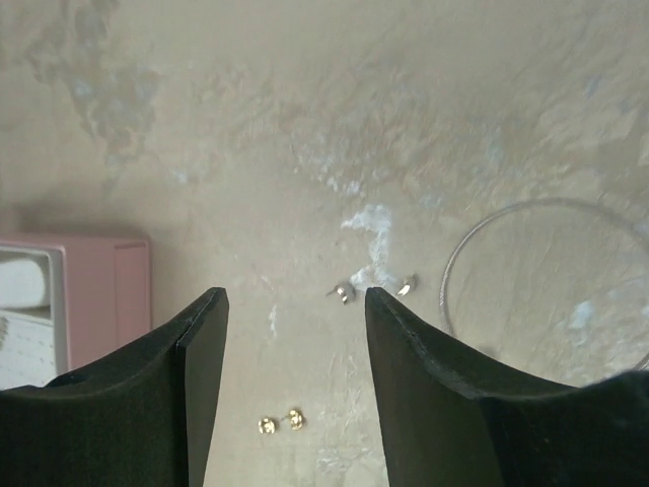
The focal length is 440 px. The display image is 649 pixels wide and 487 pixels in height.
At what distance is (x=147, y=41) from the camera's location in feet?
1.11

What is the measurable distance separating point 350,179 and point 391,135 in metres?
0.04

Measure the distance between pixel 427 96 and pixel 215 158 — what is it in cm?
15.4

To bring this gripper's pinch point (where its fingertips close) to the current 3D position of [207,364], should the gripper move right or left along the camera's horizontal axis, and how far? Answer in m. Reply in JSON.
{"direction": "left", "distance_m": 0.021}

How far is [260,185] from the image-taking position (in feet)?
1.01

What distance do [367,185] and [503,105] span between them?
8.7cm

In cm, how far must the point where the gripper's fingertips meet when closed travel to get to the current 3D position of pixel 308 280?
15.0

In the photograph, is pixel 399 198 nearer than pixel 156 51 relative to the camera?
Yes

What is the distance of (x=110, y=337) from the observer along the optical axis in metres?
0.32

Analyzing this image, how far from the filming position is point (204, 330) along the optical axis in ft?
0.35

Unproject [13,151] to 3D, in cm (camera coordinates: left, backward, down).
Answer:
(30.6, -41.5, -9.1)

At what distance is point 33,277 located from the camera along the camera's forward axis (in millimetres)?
283

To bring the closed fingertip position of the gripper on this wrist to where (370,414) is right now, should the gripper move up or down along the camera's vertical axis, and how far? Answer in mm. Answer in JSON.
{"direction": "down", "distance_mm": 94}

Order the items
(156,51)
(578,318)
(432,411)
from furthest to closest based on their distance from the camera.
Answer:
(156,51) > (578,318) > (432,411)

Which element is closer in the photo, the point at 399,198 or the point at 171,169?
the point at 399,198

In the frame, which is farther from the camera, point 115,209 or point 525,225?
point 115,209

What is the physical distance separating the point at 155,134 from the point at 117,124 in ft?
0.14

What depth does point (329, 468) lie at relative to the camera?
11.94 inches

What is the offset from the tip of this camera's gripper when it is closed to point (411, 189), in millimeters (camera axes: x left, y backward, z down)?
(-62, -119, -50)

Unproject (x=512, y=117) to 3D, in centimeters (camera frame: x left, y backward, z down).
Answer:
(-10.2, -24.4, -6.8)

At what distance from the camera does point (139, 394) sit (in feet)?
0.22

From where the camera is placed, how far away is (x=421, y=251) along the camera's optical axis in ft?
0.88

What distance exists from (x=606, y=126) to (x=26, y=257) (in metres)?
0.36

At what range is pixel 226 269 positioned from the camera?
1.065ft

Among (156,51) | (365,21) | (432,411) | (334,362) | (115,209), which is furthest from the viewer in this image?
(115,209)

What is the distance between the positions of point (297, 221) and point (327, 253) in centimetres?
3.0

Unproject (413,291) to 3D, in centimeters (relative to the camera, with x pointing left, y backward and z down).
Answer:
(-5.4, -27.2, 2.9)
